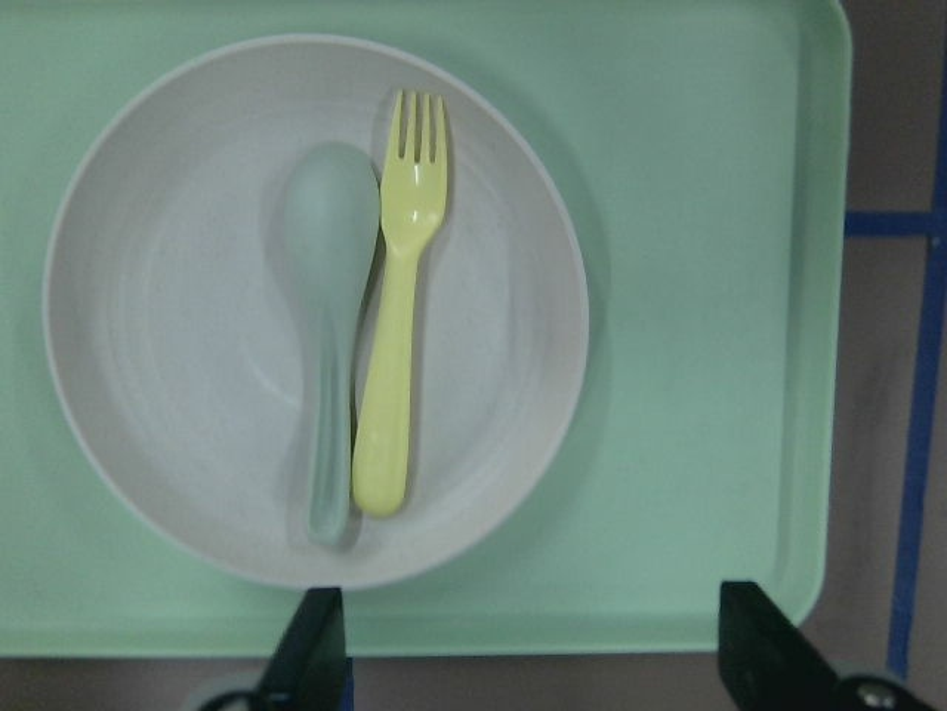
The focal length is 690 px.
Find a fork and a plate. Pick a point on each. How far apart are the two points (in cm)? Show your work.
Fork: pixel (416, 162), depth ≈ 26.5 cm
Plate: pixel (175, 354), depth ≈ 27.9 cm
Gap across the image ≈ 12.4 cm
Depth gap = 27.9 − 26.5 = 1.4 cm
Distance = √(gap across the image² + depth gap²) = √(12.4² + 1.4²) = 12.5 cm
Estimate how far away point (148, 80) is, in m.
0.27
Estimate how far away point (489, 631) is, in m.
0.29
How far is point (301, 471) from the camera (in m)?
0.29
